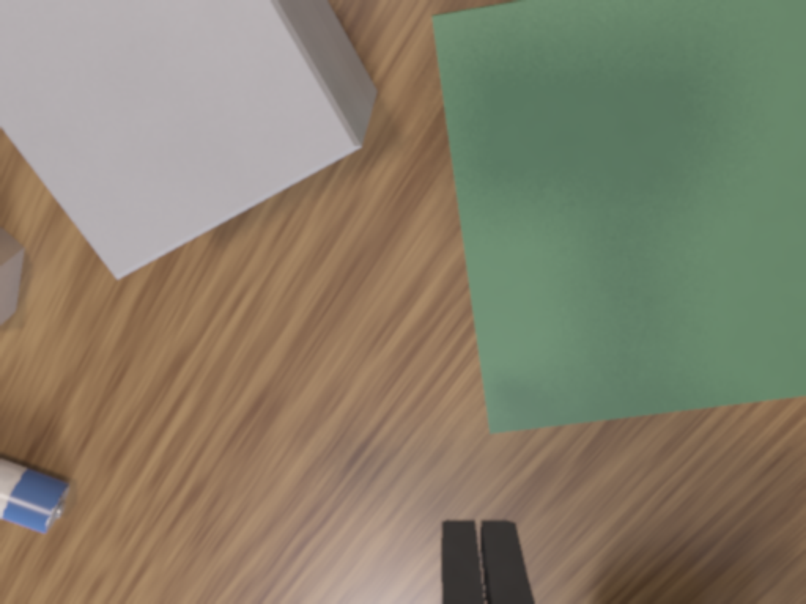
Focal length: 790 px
1. vertical offset of the cube at (x=175, y=109) from the tool axis in the gripper's own frame?
2.2 inches up
2. Tell me whether the cube at (x=175, y=109) is left or right of the end effector.
left
3. what's the forward distance to the spot at (x=162, y=485) from the fingertips along the tool axis
3.6 inches
